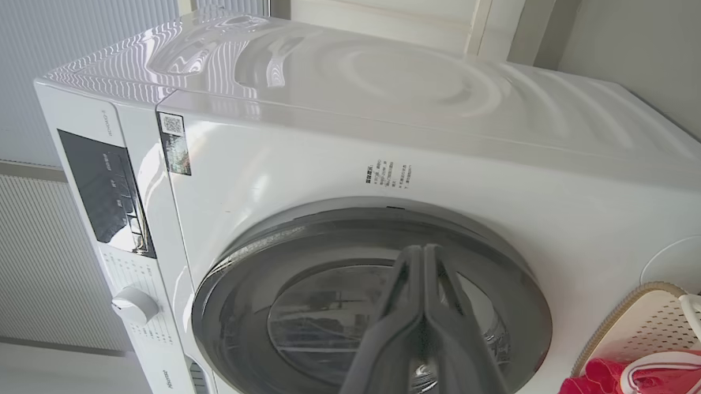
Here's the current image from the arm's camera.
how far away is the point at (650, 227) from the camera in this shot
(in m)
It's roughly 0.385 meters from the lens.
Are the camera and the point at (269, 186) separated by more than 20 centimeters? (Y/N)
Y
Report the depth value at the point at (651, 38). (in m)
That's 0.674 meters.
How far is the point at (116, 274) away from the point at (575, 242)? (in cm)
54.5 centimeters
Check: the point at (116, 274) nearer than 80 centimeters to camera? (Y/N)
Y
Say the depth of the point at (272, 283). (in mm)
Depth: 456 millimeters.
